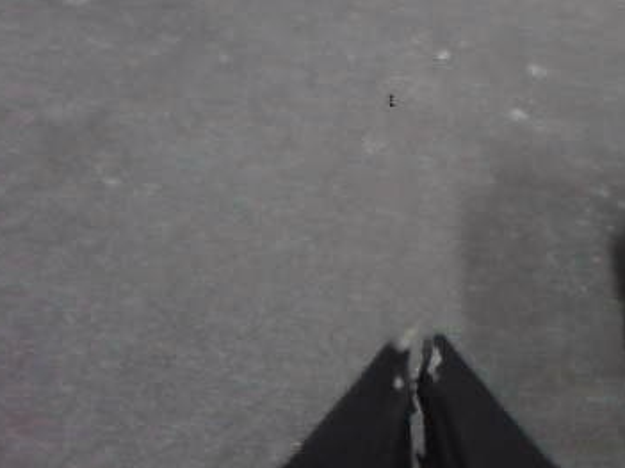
Taking the spot at <479, 349> as the closer one, how much farther is the spot at <454, 177> in inches?
3.8 inches
Give me the depth of the spot at <214, 337>. [inches]
11.8 inches
What distance is the spot at <503, 372> from the camera at in inches?
11.7 inches
Is it the case that the spot at <454, 376> lies farther from the camera than the spot at <324, 109>? True or false?
False
Could you estimate how far the spot at <116, 198> is from the camera in inches?
14.2 inches
